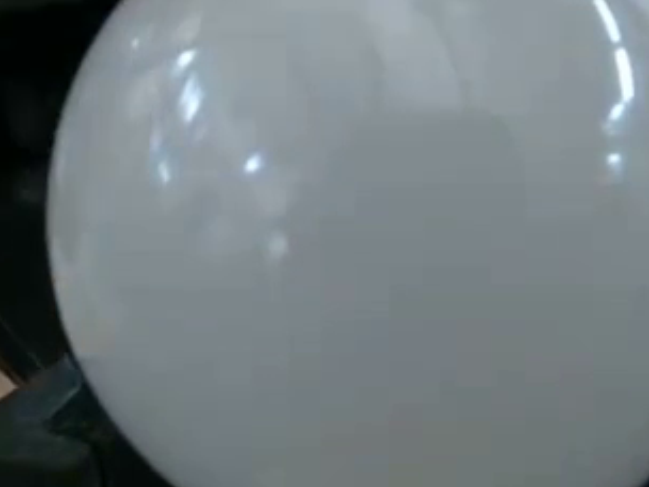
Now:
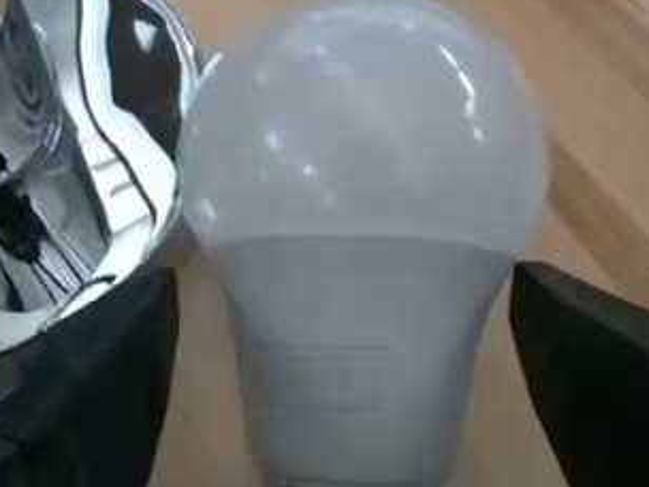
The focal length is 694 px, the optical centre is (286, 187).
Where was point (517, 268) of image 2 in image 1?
on the gripper
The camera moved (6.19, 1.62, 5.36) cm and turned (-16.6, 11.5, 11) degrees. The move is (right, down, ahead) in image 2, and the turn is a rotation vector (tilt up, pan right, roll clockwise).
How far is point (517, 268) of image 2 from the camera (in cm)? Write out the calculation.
Same point in image 1: it moves with the camera, so can't triangulate
Estimated depth ≈ 10.8 cm
